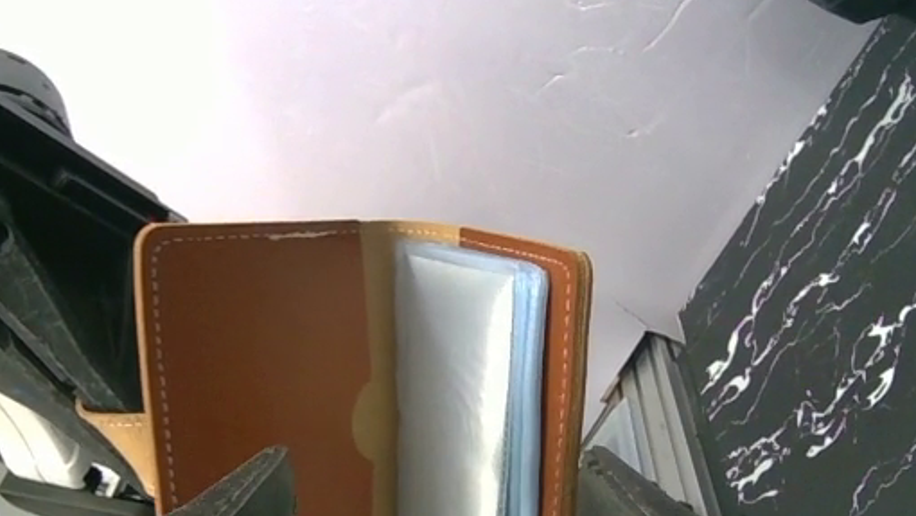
State whether the brown card holder at [264, 295] appears left or right of the gripper.

left

The brown card holder at [264, 295]: still ahead of the fingertips after they advance 0.6 inches in the direction they face? Yes or no?

yes

